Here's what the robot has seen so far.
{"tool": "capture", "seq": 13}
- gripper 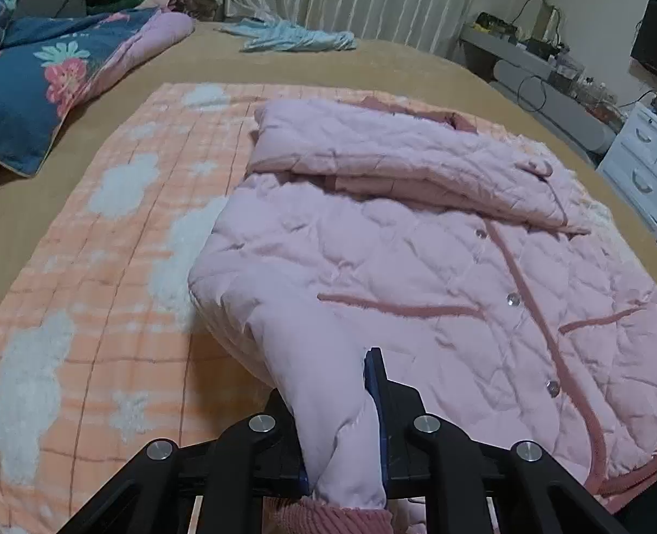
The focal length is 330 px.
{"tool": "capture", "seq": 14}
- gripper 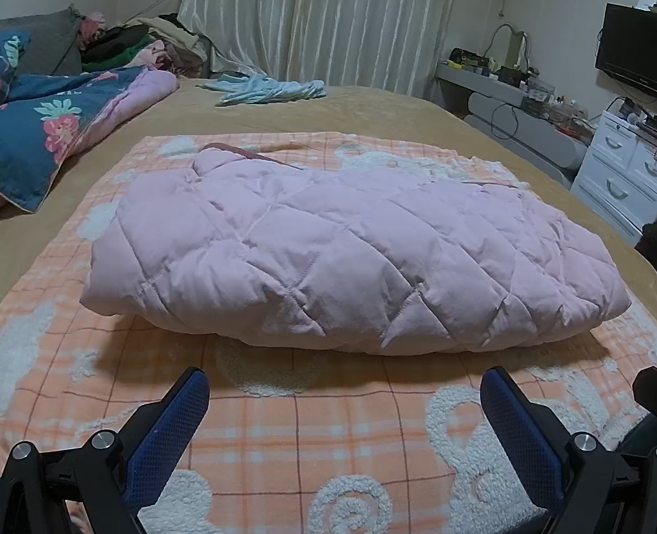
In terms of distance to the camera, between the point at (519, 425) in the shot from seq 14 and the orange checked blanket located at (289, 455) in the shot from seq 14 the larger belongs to the orange checked blanket located at (289, 455) in the shot from seq 14.
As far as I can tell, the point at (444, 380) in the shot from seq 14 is 28 cm from the camera.
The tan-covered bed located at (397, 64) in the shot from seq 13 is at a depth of 108 cm.
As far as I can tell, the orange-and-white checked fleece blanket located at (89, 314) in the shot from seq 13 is 23 cm from the camera.
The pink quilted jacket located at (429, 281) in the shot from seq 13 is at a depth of 27 cm.
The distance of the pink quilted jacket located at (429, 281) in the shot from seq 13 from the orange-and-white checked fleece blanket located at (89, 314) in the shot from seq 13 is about 29 cm.
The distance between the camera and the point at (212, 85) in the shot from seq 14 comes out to 134 cm.
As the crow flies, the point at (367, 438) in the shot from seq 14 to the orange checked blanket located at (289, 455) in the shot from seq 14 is 6 cm.
